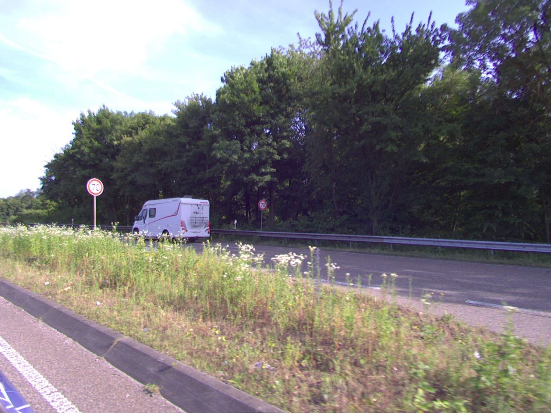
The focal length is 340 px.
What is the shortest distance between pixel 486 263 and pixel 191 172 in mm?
25489

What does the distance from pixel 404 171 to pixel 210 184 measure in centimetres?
1627

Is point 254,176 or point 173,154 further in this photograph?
point 173,154

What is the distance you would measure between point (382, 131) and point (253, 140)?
930 centimetres

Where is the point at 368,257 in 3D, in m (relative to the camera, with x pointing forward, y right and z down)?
(13.24, 3.54, 1.92)

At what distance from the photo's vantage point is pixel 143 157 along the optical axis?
31630 millimetres

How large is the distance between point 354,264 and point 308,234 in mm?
10062

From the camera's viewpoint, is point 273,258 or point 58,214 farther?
point 58,214

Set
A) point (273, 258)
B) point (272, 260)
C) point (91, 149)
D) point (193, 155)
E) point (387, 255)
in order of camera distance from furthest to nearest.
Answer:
1. point (91, 149)
2. point (193, 155)
3. point (387, 255)
4. point (273, 258)
5. point (272, 260)

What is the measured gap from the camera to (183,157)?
2852 cm

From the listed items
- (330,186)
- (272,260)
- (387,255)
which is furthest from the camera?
(330,186)

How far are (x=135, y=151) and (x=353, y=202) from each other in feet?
70.3

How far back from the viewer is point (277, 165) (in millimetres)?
26408

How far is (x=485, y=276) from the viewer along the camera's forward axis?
896cm

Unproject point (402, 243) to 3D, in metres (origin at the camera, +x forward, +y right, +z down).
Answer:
(15.19, 5.55, 1.59)

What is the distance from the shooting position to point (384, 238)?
15661 millimetres

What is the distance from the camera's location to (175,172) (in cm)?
3080

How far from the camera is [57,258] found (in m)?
8.51

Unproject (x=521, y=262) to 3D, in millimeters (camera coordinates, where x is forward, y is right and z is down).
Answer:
(11945, 8399, 1848)

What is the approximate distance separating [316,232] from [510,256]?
9.80 metres

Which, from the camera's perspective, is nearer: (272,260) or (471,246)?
(272,260)

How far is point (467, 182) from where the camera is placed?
17831mm

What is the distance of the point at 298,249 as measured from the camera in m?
17.5
